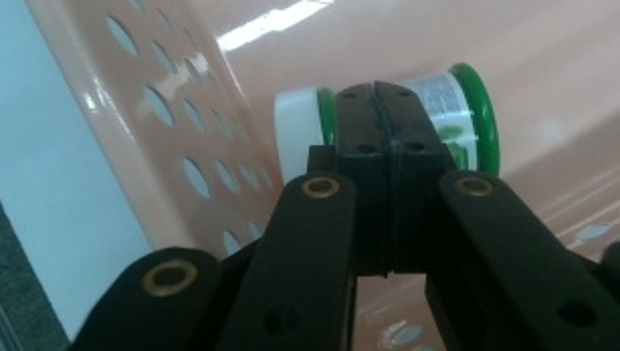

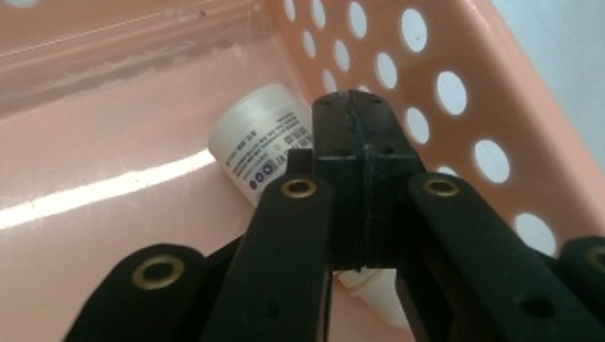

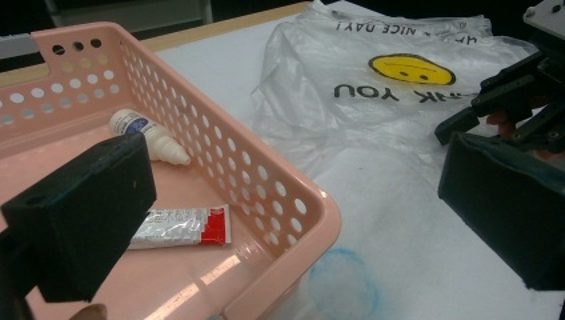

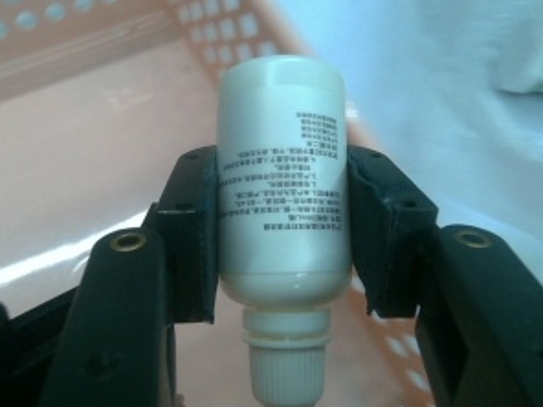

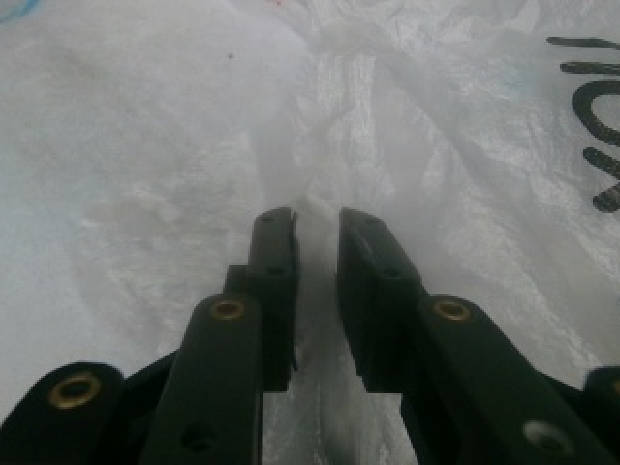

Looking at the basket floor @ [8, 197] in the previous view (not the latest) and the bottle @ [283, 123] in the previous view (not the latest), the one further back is the basket floor.
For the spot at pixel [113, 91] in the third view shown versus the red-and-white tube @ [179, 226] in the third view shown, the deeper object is the spot at pixel [113, 91] in the third view shown.
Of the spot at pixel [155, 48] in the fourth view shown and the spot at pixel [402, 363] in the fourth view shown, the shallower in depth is the spot at pixel [402, 363] in the fourth view shown.
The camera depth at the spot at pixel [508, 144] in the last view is 13 cm.
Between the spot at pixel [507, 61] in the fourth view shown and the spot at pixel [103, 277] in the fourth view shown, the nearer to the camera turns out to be the spot at pixel [103, 277] in the fourth view shown.
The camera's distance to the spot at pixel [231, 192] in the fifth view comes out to 12 cm.
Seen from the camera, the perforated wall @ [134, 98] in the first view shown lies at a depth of 8 cm.
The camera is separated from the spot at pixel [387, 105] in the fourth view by 23 cm.
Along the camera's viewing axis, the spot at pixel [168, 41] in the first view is 11 cm out.
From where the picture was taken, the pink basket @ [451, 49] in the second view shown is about 7 cm away.
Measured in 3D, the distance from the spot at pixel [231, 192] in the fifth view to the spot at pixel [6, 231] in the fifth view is 6 cm.
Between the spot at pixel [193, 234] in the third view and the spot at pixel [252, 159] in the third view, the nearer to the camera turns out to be the spot at pixel [252, 159] in the third view.
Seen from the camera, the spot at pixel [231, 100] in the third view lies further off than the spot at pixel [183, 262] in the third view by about 14 cm.
